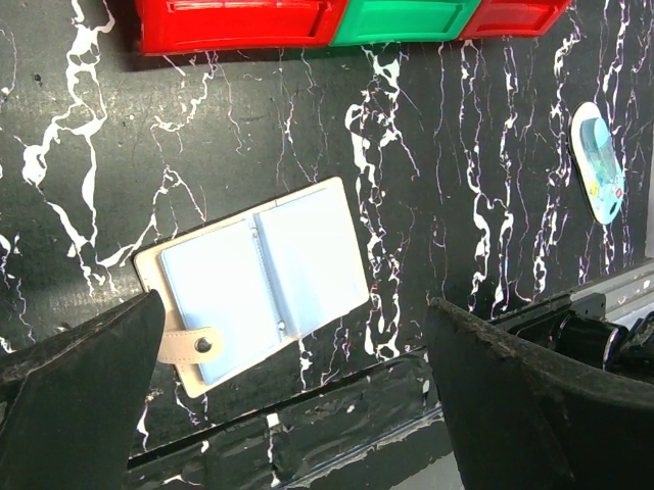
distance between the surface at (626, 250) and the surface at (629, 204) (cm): 6.4
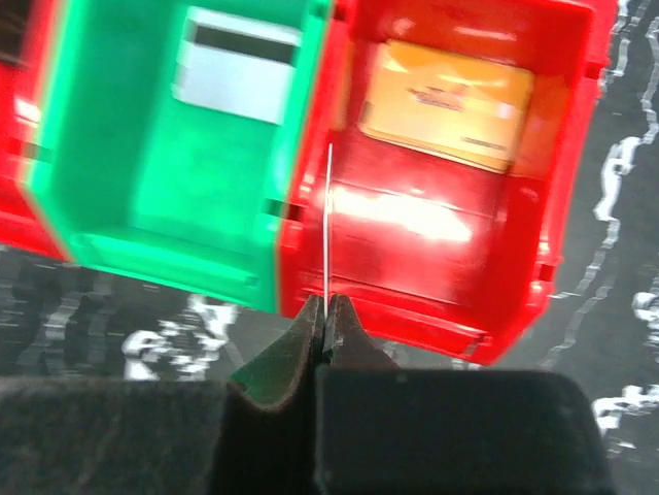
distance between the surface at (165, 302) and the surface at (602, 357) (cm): 27.3
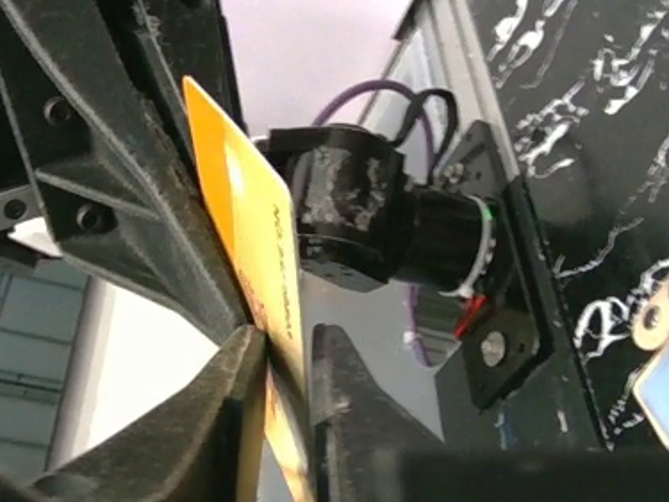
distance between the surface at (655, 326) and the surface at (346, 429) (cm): 23.8
